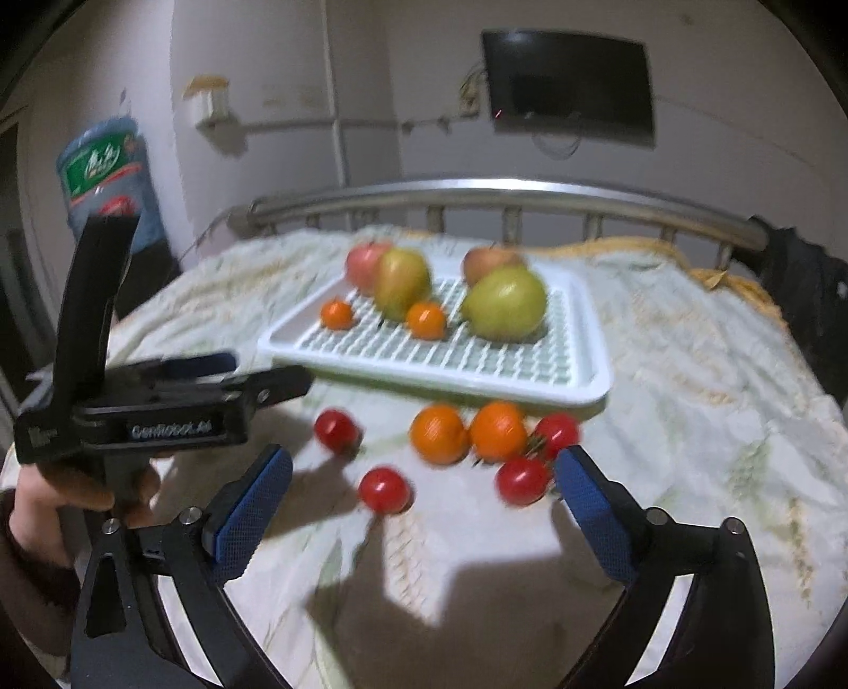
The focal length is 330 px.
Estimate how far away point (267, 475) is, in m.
0.091
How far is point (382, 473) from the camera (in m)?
0.178
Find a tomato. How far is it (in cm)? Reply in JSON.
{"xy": [384, 489], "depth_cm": 17.1}
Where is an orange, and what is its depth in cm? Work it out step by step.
Position in the image: (437, 431)
Opposite edges: (426, 407), (450, 463)
Size in the image = √((450 - 426)² + (463 - 407)²) = 61 px
Physical size ≈ 3.9 cm
Distance = focal length · physical size / size in the image = 330 · 3.9 / 61 = 21.1 cm
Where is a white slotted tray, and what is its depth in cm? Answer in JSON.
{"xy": [563, 367], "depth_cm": 26.4}
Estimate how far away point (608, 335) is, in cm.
30.1
